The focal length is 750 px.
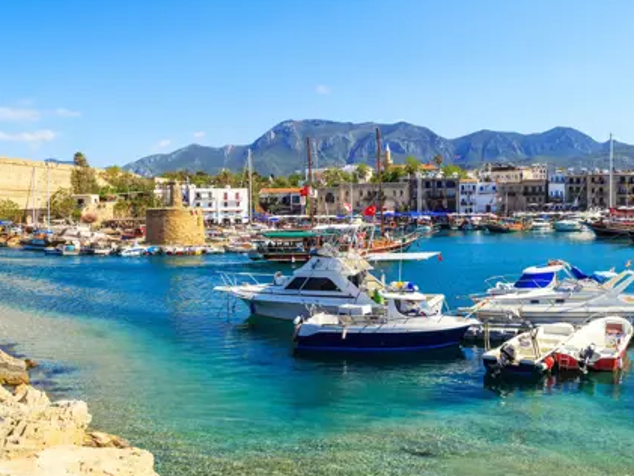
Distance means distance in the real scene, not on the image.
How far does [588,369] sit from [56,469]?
591 inches

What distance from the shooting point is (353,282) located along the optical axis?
27527mm

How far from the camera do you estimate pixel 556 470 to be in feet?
45.4

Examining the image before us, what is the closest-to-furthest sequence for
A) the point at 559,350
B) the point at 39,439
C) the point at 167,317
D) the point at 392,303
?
the point at 39,439
the point at 559,350
the point at 392,303
the point at 167,317

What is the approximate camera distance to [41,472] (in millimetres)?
10532

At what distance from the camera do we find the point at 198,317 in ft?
107

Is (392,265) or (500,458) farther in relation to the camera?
(392,265)

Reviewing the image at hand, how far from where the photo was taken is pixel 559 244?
3078 inches

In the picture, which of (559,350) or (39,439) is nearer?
(39,439)

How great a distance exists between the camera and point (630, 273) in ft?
94.8

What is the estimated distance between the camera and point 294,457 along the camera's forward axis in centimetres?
1488

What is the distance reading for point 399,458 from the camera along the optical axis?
14.6 m

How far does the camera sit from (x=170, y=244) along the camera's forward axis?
72.0 metres

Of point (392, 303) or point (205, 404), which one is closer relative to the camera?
point (205, 404)

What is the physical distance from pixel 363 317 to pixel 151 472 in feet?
44.8

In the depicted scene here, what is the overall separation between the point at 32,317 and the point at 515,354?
73.9 feet

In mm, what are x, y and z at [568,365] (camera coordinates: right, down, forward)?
(7092, 3593, 20606)

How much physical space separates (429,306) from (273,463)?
1297cm

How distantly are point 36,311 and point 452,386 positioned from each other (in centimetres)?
2299

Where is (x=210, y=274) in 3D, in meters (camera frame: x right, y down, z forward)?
(-7.14, 2.48, 50.78)

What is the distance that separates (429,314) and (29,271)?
1522 inches

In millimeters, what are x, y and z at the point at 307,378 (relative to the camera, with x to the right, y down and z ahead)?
(-250, 4039, 21454)

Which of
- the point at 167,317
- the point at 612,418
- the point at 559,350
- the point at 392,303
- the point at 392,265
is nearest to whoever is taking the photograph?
the point at 612,418
